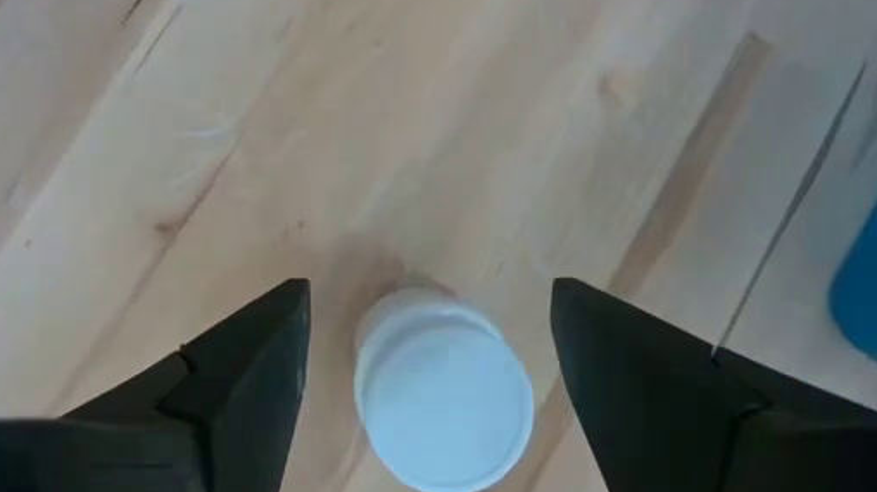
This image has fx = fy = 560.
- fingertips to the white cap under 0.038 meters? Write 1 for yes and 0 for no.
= 1
